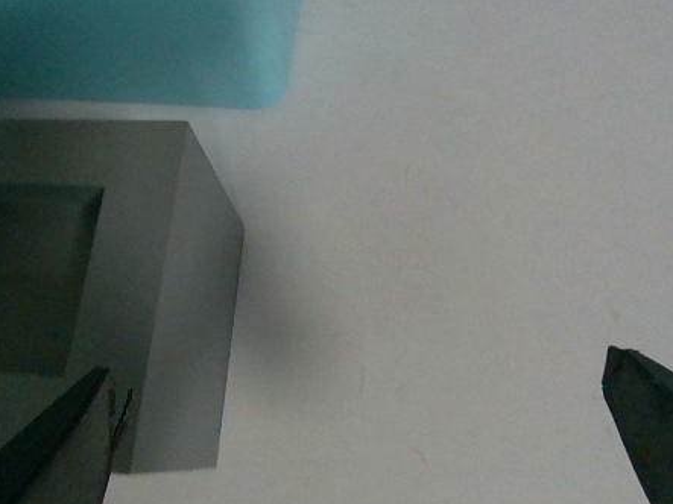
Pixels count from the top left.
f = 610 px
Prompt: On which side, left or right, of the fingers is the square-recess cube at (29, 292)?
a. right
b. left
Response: b

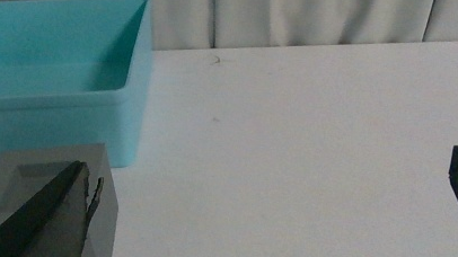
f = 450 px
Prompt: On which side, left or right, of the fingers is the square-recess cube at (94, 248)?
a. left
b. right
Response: a

